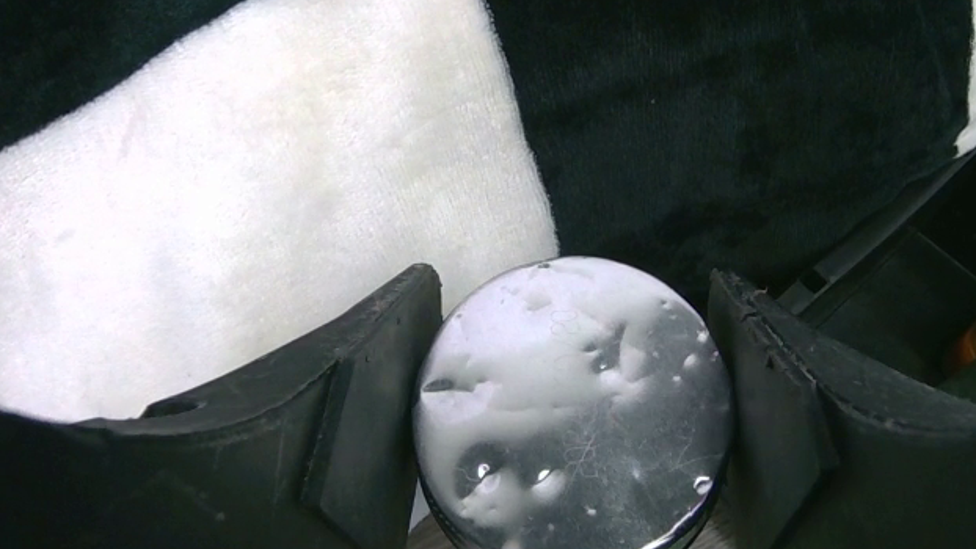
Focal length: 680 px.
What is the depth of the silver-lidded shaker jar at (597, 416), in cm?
11.6
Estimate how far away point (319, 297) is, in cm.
15.3
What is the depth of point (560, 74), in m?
0.160
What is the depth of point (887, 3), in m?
0.191
